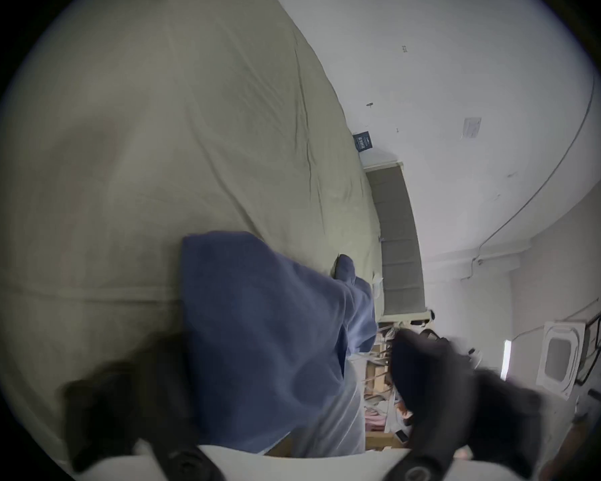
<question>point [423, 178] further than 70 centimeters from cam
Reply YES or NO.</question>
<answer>YES.</answer>
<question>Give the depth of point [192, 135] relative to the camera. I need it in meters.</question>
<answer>It's about 0.096 meters away.</answer>
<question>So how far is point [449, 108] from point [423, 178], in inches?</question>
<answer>About 32.4 inches apart.</answer>
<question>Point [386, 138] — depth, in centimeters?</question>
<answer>Approximately 118.7 centimeters.</answer>
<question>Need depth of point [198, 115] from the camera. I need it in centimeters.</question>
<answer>Roughly 9.9 centimeters from the viewpoint.</answer>
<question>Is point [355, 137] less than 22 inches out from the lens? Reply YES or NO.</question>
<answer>NO.</answer>
